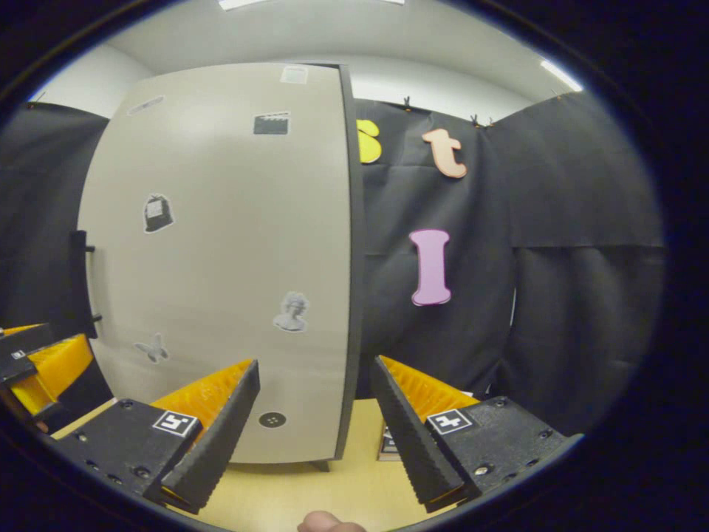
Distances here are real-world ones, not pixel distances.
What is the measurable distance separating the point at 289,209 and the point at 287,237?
0.88 inches

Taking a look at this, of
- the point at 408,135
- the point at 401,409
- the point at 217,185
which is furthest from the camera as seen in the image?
the point at 408,135

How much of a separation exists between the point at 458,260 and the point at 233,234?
59.1cm

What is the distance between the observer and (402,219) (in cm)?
62.5

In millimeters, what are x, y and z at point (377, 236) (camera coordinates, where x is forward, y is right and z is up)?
(634, 61, 89)

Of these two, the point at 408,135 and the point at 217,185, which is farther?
the point at 408,135

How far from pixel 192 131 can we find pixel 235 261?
13.1cm

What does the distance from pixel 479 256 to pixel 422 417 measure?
0.614m

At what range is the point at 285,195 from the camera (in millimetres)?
158

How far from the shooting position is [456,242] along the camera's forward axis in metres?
0.606

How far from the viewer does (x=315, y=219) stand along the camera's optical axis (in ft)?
0.538

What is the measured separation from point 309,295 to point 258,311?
0.039 meters

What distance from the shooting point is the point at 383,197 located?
0.626 m

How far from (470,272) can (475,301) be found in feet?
0.315

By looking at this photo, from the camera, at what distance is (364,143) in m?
0.595

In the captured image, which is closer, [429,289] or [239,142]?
[239,142]

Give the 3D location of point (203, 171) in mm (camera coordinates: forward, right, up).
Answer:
(143, -106, 84)

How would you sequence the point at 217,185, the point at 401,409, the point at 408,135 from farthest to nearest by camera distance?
the point at 408,135 → the point at 217,185 → the point at 401,409

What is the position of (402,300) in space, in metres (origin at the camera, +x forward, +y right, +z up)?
(0.640, 0.132, -0.100)

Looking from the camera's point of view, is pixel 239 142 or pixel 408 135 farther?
pixel 408 135

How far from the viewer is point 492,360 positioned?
0.651 m

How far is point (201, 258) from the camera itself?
0.487ft

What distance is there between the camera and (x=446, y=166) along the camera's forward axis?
1.813 ft
